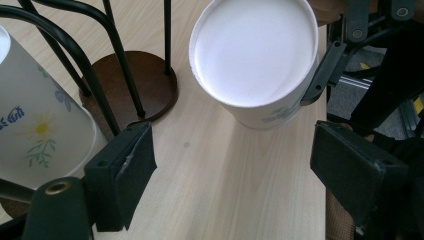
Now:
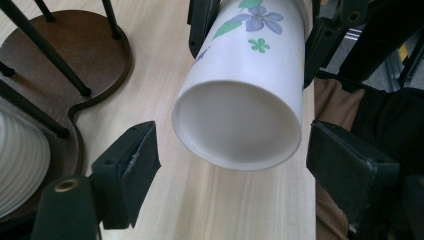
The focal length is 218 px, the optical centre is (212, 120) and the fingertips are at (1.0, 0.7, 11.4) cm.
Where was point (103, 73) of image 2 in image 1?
[155, 100]
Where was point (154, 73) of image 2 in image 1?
[193, 104]
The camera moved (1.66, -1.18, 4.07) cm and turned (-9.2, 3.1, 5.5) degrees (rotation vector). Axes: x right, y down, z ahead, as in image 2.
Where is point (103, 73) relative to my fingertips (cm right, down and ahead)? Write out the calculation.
Match in image 1: (155, 100)
Lens distortion: small
Corrected for the turn = (155, 100) rotated by (9.2, -3.1, -5.5) degrees = (137, 70)
Parallax in x = 137 - 103 = 34 px
Pixels from centre = 137 - 212 = -75 px
Depth = (focal length · move right - pixels from centre · move ahead) / parallax = (218 · 1.66 - (-75) · 4.07) / 34 = (361.88 - (-305.25)) / 34 = 667.13 / 34 = 19.6 cm
Right of the camera = (x - centre x) · depth / focal length = (103 - 212) · 19.6 / 218 = -9.8 cm
Down from the camera = (y - centre y) · depth / focal length = (73 - 120) · 19.6 / 218 = -4.2 cm
From the fingertips = (right, down, depth) - fingertips = (-9.8, -4.2, 19.6) - (1.0, 0.7, 11.4) = (-10.8, -4.9, 8.2) cm
Is that point where the fingertips would close? no
